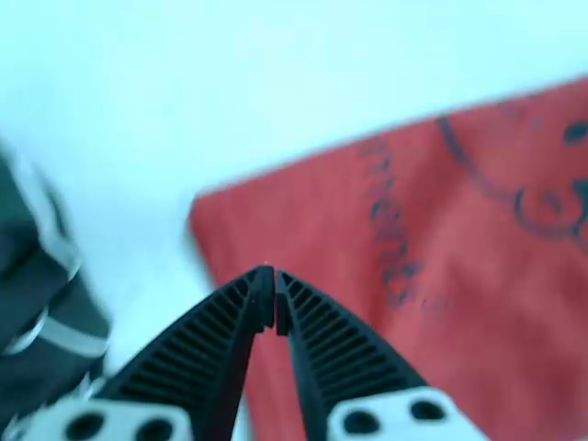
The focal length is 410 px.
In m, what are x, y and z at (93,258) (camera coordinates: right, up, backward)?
(-0.103, -0.019, -0.215)

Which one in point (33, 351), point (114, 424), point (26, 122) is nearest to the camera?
point (114, 424)

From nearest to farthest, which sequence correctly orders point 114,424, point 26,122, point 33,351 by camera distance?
point 114,424 → point 33,351 → point 26,122

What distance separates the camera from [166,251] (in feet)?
0.689

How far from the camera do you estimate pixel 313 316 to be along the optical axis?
0.106 meters

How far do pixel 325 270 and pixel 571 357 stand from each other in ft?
0.380

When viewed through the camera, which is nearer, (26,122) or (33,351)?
(33,351)

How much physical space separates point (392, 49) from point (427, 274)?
106 millimetres

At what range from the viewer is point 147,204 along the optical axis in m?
0.211

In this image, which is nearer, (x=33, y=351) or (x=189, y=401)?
(x=189, y=401)

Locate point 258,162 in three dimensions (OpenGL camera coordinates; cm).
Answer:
(-1.7, 2.9, -20.3)

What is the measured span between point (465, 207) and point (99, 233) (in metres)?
0.180

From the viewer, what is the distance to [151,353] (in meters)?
0.091

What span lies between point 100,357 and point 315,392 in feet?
0.519

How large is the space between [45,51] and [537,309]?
0.896ft

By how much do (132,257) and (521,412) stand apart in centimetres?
20.0

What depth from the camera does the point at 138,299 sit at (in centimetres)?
21.2

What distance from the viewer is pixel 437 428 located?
2.83 inches

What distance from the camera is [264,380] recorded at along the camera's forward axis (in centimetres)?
20.6

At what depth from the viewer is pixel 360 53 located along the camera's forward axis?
194 mm

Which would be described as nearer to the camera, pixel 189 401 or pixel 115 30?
pixel 189 401

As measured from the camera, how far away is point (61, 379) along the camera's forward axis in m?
0.183

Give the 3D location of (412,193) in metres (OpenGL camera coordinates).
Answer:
(0.055, 0.013, -0.194)
